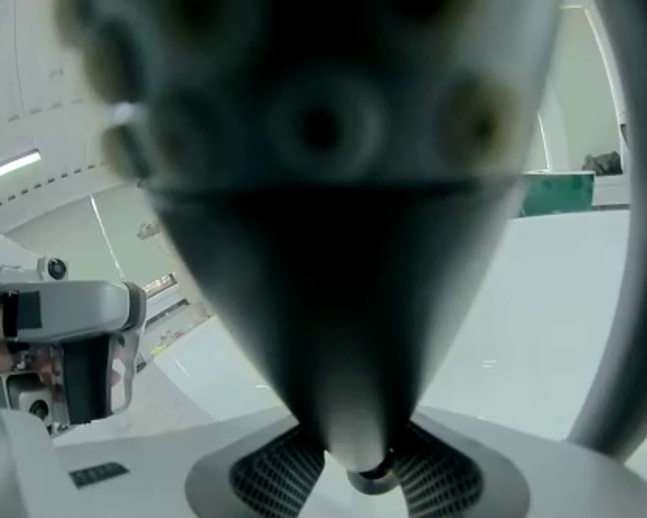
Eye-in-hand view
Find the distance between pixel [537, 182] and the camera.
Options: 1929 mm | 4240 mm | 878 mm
1929 mm
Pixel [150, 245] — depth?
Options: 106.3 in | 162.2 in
162.2 in
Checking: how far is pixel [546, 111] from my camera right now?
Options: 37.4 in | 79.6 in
79.6 in
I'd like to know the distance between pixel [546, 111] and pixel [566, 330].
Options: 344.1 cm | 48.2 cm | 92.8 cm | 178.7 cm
344.1 cm
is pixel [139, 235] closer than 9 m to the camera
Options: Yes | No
Yes
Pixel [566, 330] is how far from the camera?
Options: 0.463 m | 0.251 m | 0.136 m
0.463 m
